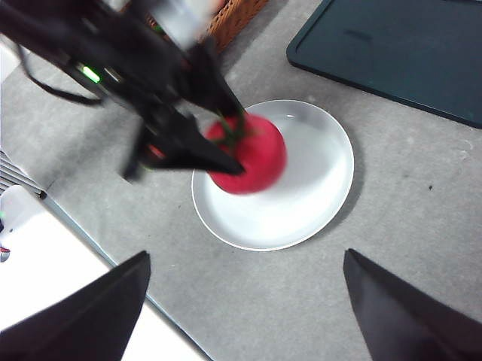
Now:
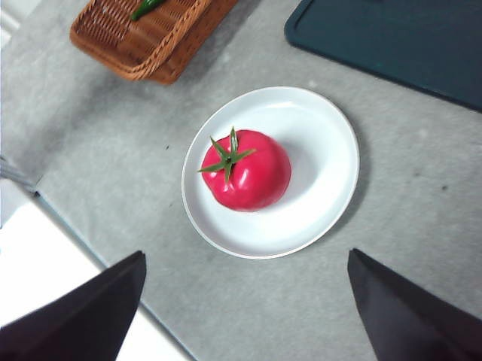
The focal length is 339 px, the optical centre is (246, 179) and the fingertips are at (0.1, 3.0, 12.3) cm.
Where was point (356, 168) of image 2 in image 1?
[352, 170]
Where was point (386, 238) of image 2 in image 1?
[380, 232]
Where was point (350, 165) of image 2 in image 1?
[346, 167]
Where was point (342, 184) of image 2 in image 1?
[339, 184]
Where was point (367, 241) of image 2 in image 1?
[363, 234]
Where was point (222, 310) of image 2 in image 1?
[228, 301]
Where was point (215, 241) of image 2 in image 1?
[221, 235]
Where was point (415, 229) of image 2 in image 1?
[405, 224]
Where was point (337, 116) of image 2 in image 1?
[333, 125]
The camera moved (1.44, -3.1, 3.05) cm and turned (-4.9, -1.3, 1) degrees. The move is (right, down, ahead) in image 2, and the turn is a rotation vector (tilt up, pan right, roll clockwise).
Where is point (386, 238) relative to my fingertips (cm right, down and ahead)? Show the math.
In image 1: (380, 232)
Lens distortion: small
With the camera's turn undone = (380, 232) rotated by (4.9, 1.3, -1) degrees = (388, 201)
Shift in y = 201 - 238 = -37 px
Pixels from centre = 201 - 179 = 22 px
Depth = (focal length × move down - pixels from centre × move ahead) / shift = (339 × (-3.1) - 22 × 3.05) / (-37) = (-1050.9 - 67.1) / (-37) = -1118 / (-37) = 30.2 cm
Right of the camera = (x - centre x) × depth / focal length = (386 - 246) × 30.2 / 339 = 12.5 cm
Down from the camera = (y - centre y) × depth / focal length = (238 - 179) × 30.2 / 339 = 5.3 cm
From the fingertips = (right, down, depth) - fingertips = (12.5, 5.3, 30.2) - (0.1, 3.0, 12.3) = (12.4, 2.3, 17.9) cm
Between the fingers? no
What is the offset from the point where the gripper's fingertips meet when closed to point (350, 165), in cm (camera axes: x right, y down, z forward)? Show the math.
In image 1: (346, 167)
Lens distortion: small
With the camera's turn undone = (346, 167) rotated by (4.9, 1.3, -1) degrees = (355, 136)
Shift in y = 136 - 165 = -29 px
Pixels from centre = 136 - 179 = -43 px
Depth = (focal length × move down - pixels from centre × move ahead) / shift = (339 × (-3.1) - (-43) × 3.05) / (-29) = (-1050.9 - (-131.15)) / (-29) = -919.75 / (-29) = 31.7 cm
Right of the camera = (x - centre x) × depth / focal length = (350 - 246) × 31.7 / 339 = 9.7 cm
Down from the camera = (y - centre y) × depth / focal length = (165 - 179) × 31.7 / 339 = -1.3 cm
From the fingertips = (right, down, depth) - fingertips = (9.7, -1.3, 31.7) - (0.1, 3.0, 12.3) = (9.6, -4.3, 19.4) cm
Between the fingers? no
